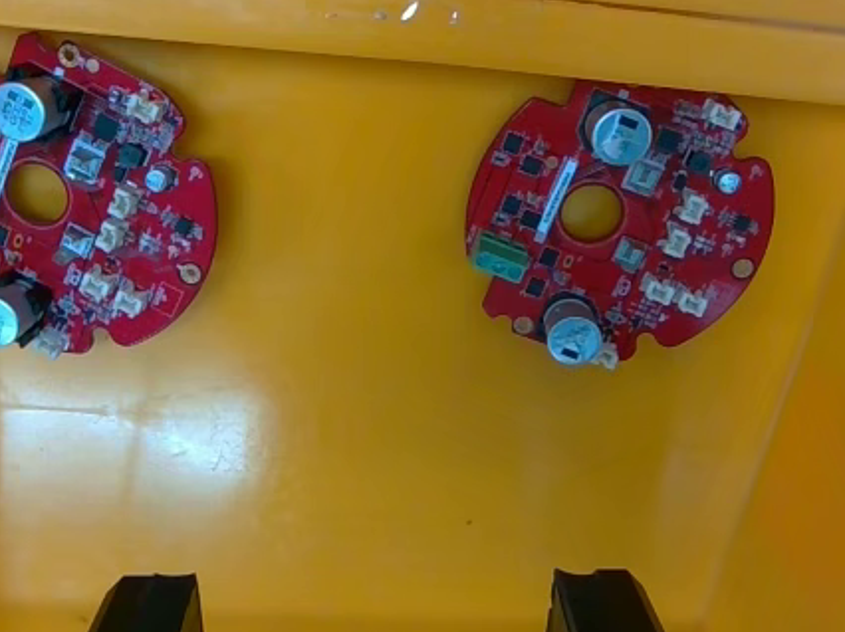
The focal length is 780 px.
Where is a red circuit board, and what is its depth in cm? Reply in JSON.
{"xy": [687, 159], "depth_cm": 22.8}
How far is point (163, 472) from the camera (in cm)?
27.6
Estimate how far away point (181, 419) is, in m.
0.268
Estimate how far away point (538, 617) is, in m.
0.312
